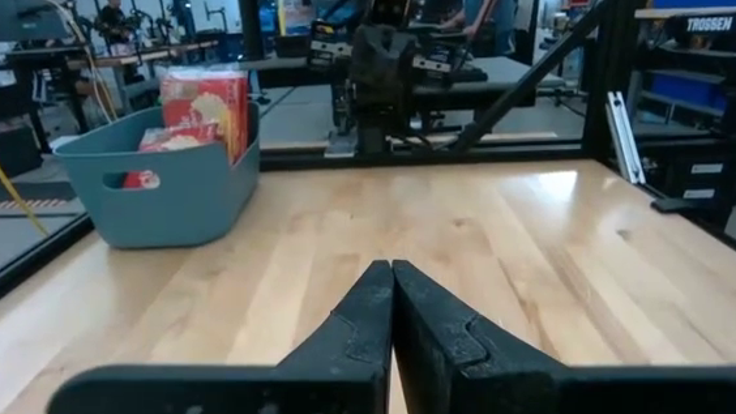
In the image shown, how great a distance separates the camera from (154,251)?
0.471 meters

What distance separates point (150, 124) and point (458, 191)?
0.464m

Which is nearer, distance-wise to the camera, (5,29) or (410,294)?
(410,294)

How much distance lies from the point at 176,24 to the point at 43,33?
124.7 cm

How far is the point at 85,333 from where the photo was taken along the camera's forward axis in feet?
1.134

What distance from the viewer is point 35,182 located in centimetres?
326.5

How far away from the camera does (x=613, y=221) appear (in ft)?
1.604

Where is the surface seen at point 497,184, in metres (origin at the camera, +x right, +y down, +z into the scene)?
(0.184, -0.031, 0.608)

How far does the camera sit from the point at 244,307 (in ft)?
1.215

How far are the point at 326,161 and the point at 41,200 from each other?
3165 mm

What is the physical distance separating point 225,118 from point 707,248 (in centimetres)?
58.3

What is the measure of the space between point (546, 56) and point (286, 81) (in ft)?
2.021

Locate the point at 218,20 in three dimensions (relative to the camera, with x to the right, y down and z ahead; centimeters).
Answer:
(-164.9, -205.7, 461.0)

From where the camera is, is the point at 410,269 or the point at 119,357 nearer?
the point at 410,269

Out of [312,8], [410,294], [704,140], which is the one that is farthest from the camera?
[312,8]

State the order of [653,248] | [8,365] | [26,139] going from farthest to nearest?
[26,139], [653,248], [8,365]

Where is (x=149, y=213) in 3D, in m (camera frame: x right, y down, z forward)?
(-0.238, 0.007, 0.450)

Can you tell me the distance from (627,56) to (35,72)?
4.648 meters

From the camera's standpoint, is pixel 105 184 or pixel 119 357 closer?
pixel 119 357

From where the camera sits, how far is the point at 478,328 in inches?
2.76

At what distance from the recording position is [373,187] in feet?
2.051

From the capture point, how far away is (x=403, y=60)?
1.627ft

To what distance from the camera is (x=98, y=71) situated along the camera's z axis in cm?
379.7
